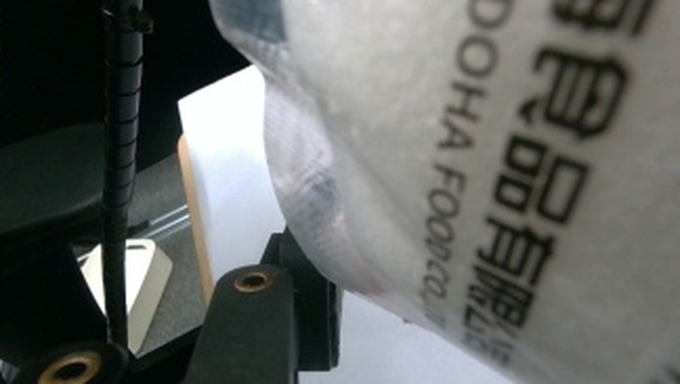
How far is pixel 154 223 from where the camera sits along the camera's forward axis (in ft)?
4.372

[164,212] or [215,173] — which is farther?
[164,212]

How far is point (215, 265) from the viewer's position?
274 mm

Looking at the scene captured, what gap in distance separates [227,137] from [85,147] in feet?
0.309

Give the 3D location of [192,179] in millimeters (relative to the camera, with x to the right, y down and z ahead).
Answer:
(-104, -9, 330)

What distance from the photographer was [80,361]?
6.9cm

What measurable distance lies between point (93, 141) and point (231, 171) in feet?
0.276

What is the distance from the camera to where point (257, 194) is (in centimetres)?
29.7

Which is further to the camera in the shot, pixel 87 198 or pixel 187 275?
pixel 187 275

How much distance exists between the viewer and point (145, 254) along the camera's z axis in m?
1.174

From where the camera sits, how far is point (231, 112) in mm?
359

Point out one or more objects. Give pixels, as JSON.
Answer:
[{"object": "black cable", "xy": [118, 93]}, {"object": "bag", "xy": [555, 164]}]

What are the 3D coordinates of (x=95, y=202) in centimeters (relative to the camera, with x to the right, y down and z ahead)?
(-12.6, 0.5, 24.3)

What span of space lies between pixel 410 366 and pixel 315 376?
0.044 metres

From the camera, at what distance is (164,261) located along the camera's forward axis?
1.205 meters

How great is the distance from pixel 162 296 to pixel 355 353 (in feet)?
3.539

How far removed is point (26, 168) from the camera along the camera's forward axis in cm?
27.2

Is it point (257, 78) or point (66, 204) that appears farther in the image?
point (257, 78)
